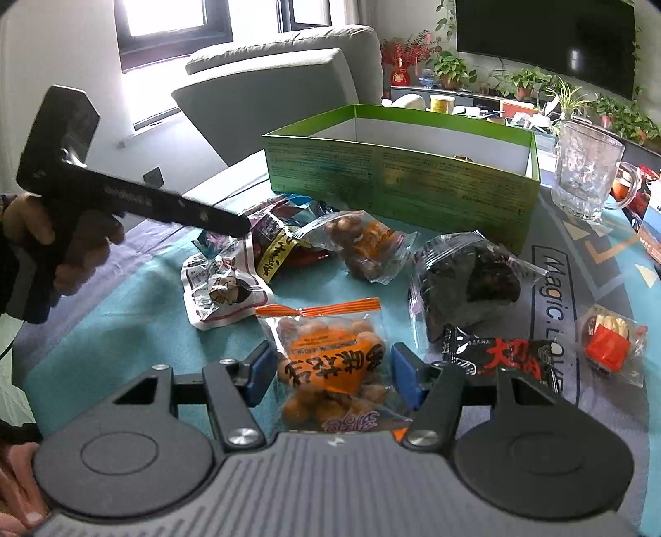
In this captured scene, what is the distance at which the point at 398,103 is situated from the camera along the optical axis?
88.9 centimetres

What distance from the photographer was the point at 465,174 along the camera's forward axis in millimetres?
213

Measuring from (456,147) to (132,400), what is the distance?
0.444 metres

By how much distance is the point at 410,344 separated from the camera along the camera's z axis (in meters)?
0.170

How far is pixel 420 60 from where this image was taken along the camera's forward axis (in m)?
1.951

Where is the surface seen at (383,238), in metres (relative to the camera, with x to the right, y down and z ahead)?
(0.033, -0.024, 0.206)

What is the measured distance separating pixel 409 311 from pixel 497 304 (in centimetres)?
5.6

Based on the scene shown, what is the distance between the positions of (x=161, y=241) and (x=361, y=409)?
0.265 meters

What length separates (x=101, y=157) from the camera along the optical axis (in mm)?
804

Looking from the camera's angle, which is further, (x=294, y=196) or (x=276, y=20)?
(x=276, y=20)

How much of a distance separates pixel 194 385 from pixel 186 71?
993 millimetres

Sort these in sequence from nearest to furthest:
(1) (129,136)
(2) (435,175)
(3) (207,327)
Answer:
1. (3) (207,327)
2. (2) (435,175)
3. (1) (129,136)

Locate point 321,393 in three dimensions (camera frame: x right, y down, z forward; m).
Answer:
(-0.005, 0.047, 0.115)

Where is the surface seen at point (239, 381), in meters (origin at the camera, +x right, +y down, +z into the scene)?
(-0.032, 0.036, 0.096)

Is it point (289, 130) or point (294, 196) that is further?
point (289, 130)

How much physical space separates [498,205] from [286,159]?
0.209m

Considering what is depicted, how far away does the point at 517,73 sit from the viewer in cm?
163.0

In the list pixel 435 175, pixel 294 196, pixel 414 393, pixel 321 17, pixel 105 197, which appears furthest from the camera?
pixel 321 17

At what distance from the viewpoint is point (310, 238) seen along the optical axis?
217mm

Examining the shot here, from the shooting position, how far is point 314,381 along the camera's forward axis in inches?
4.55

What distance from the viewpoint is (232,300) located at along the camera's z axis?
0.189m

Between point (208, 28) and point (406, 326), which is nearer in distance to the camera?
point (406, 326)

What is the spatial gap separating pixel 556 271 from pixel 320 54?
1.986 ft
